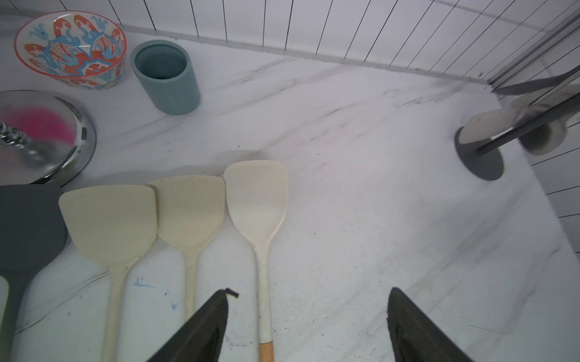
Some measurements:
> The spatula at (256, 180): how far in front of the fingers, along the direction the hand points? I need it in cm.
20.5 cm
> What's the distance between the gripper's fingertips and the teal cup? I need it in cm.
38.0 cm
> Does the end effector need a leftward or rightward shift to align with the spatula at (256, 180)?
left
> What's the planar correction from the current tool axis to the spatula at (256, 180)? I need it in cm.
6.3 cm to the left / 4.5 cm down
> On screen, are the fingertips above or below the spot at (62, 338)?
above
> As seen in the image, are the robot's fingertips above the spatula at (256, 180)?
no
